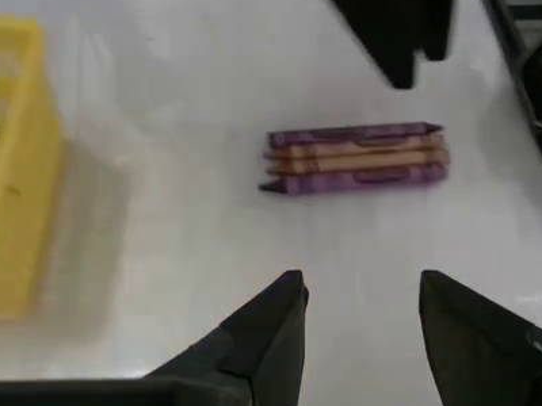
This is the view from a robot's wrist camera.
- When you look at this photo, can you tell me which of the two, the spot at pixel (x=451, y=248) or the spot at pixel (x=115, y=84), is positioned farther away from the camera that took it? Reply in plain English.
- Between the spot at pixel (x=115, y=84) and the spot at pixel (x=451, y=248), the one that lies farther from the camera is the spot at pixel (x=115, y=84).
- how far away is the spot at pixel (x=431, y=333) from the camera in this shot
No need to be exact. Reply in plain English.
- The camera is separated from the spot at pixel (x=431, y=333) by 0.09 metres.
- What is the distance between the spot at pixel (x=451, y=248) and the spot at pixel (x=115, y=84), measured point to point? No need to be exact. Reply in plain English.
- A straight line from the spot at pixel (x=451, y=248) to the spot at pixel (x=115, y=84) would be 0.19 metres long.
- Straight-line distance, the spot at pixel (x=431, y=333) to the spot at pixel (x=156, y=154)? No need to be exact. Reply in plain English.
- From the spot at pixel (x=431, y=333) to the spot at pixel (x=156, y=154) it is 0.17 metres.
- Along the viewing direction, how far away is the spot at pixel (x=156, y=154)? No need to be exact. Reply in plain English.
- In camera coordinates, the spot at pixel (x=156, y=154) has a depth of 0.22 metres.
